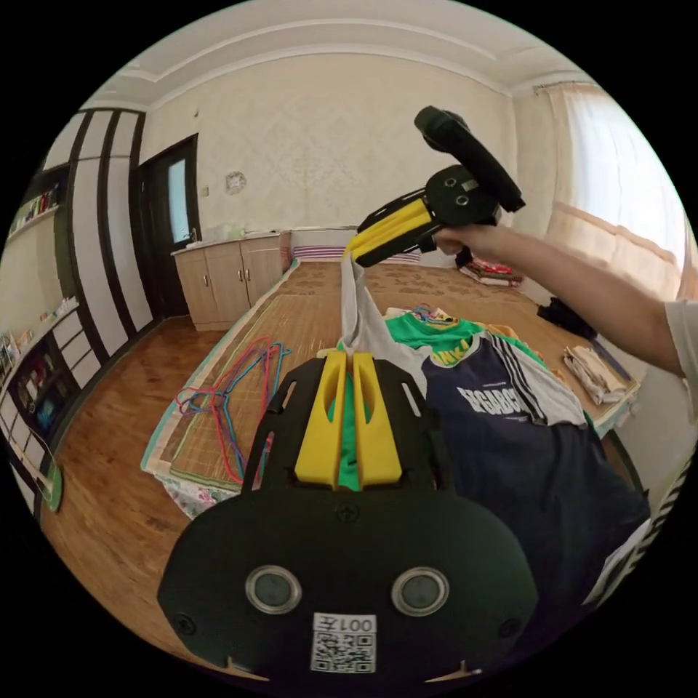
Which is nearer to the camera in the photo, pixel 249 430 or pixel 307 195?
pixel 249 430

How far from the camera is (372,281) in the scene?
138.5 centimetres

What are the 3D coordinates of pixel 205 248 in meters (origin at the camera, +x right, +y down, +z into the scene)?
(-1.303, -0.920, 1.375)

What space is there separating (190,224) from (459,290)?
280.7cm

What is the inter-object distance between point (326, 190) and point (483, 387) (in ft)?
6.769

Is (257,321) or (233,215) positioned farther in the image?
(233,215)

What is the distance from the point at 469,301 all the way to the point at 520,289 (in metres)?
1.002

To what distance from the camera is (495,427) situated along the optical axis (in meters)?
0.301

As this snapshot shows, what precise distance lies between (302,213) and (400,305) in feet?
4.905

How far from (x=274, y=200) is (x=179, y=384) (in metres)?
1.882

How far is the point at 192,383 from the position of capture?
0.495m

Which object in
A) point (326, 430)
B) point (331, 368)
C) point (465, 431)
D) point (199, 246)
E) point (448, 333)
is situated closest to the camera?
point (326, 430)

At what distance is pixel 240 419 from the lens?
0.416 meters

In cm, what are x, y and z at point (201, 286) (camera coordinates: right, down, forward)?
(-146.8, -63.6, 158.3)

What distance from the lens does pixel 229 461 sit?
329mm

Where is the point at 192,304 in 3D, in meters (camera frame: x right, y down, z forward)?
(-1.663, -0.501, 1.683)

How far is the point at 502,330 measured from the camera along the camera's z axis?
2.156 feet

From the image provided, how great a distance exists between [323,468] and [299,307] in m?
0.973

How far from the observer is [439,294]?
1.206 metres

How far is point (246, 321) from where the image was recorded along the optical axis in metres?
0.830

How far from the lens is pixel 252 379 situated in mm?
529

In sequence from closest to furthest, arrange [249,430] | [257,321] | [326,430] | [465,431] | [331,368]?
1. [326,430]
2. [331,368]
3. [465,431]
4. [249,430]
5. [257,321]
